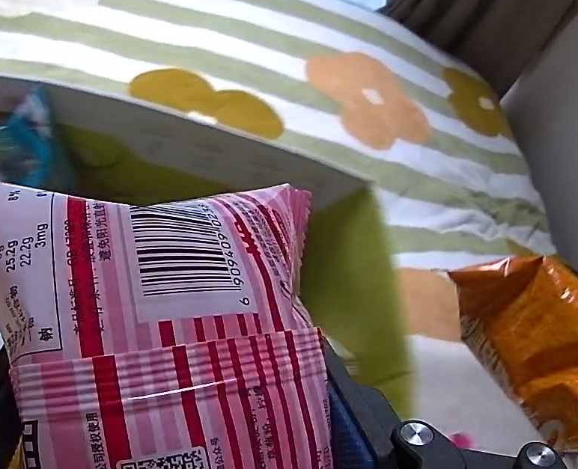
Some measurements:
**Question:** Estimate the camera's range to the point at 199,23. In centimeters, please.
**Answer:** 81 cm from the camera.

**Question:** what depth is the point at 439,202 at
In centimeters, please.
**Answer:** Its depth is about 82 cm.

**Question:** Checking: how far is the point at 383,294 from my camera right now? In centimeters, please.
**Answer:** Depth: 27 cm.

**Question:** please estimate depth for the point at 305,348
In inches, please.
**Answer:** About 4 in from the camera.

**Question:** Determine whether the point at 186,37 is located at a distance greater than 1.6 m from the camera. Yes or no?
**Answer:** no

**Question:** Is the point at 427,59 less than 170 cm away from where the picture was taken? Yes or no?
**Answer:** yes

